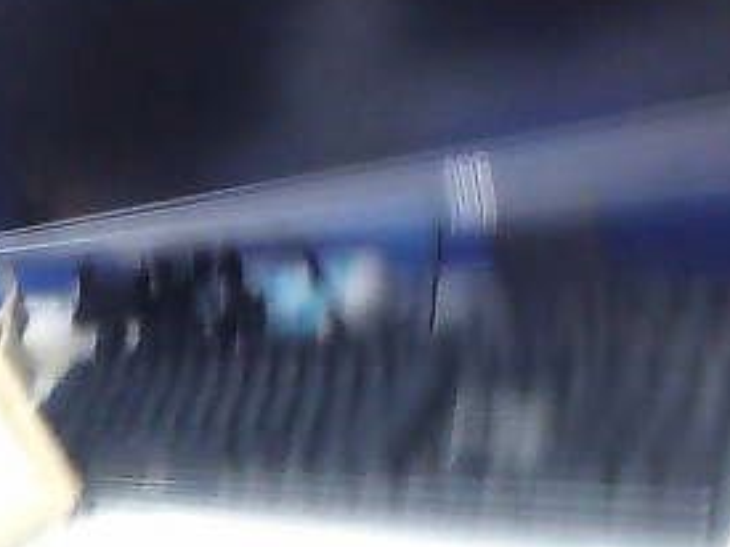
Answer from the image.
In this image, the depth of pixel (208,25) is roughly 57 cm.
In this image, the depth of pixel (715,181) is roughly 52 cm.
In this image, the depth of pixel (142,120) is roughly 61 cm.
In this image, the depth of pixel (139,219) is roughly 64 cm.
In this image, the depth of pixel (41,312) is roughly 89 cm.
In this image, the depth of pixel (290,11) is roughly 55 cm.
